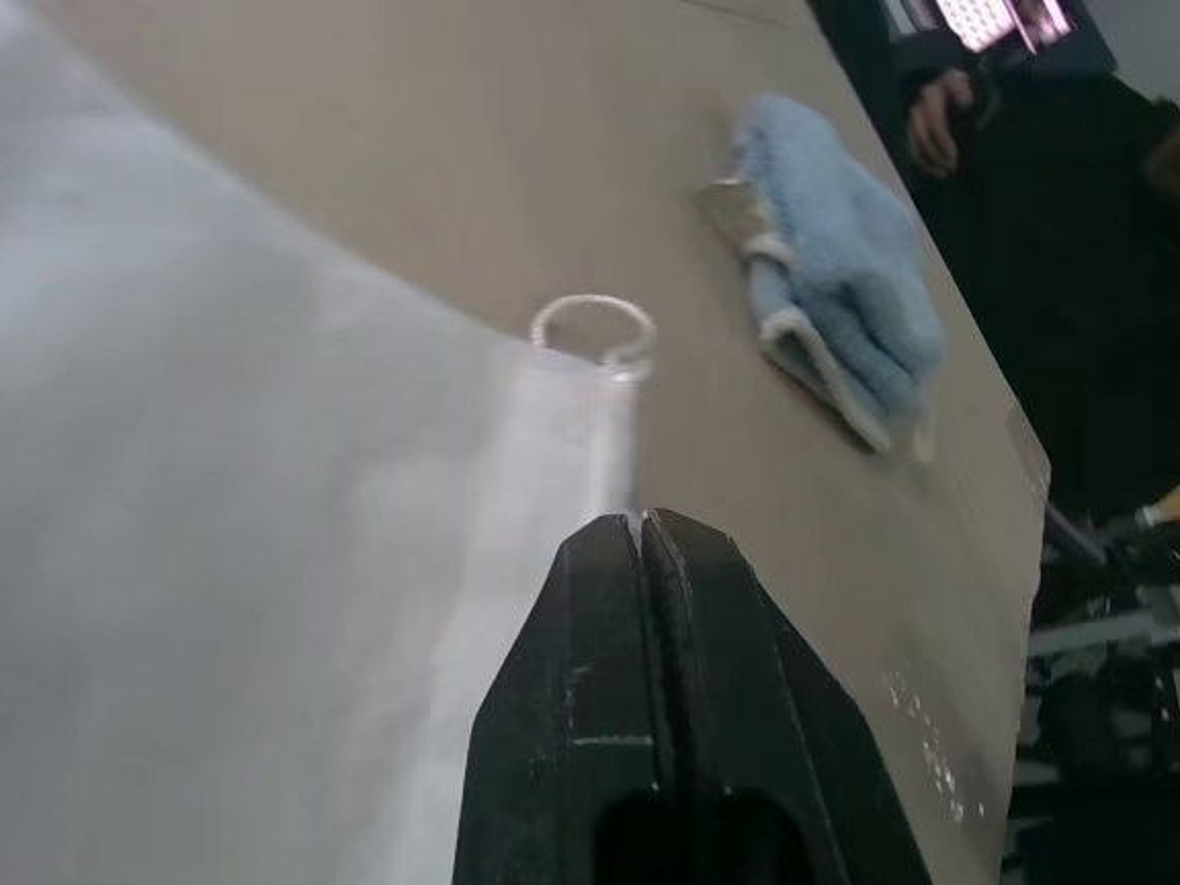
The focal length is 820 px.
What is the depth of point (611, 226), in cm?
27.3
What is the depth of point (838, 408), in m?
0.33
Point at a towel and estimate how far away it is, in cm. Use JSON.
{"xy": [822, 236], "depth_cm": 32.0}
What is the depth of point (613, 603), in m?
0.07
